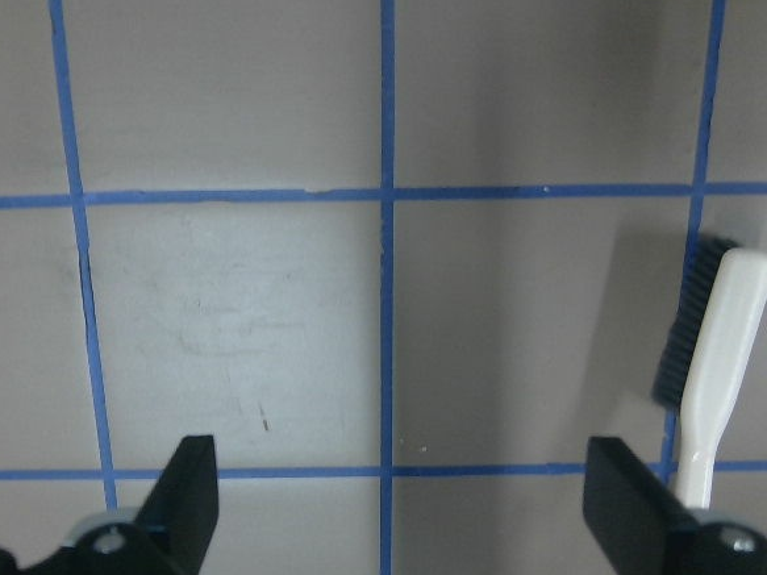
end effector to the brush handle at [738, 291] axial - 28.2 cm
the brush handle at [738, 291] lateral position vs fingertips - right: 25.0 cm
